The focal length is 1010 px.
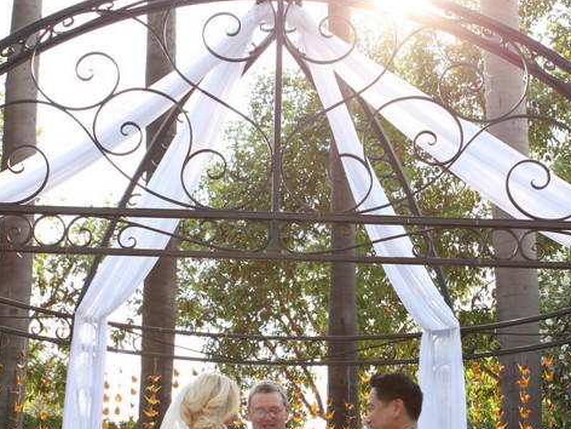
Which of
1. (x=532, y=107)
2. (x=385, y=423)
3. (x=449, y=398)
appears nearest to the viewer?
(x=385, y=423)

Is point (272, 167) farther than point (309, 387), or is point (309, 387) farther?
point (309, 387)

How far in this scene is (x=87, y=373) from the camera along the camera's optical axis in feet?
19.9

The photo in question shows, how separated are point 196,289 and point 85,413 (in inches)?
408

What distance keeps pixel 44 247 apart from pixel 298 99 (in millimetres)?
11424

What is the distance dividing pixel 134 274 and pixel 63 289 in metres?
12.7

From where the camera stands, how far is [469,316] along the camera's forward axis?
14682mm

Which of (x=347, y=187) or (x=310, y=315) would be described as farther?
(x=310, y=315)

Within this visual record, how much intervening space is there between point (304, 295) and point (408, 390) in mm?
12012

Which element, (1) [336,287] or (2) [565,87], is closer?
(2) [565,87]

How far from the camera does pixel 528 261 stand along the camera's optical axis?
488 centimetres

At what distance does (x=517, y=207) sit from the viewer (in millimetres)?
4835

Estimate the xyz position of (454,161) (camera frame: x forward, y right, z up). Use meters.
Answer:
(5.20, 0.86, 0.27)

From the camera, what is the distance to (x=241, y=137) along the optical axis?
16498mm

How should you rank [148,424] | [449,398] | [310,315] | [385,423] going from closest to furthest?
[385,423] → [449,398] → [148,424] → [310,315]

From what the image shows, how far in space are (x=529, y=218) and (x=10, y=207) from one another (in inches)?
100

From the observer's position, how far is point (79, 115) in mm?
5129

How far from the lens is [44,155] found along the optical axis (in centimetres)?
509

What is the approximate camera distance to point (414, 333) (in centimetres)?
725

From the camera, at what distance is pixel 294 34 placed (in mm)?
6101

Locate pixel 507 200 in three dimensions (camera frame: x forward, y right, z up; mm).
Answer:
(5566, 1203, 75)

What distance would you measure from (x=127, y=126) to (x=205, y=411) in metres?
1.88

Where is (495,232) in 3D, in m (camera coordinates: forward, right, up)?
(8.03, 1.64, -0.14)
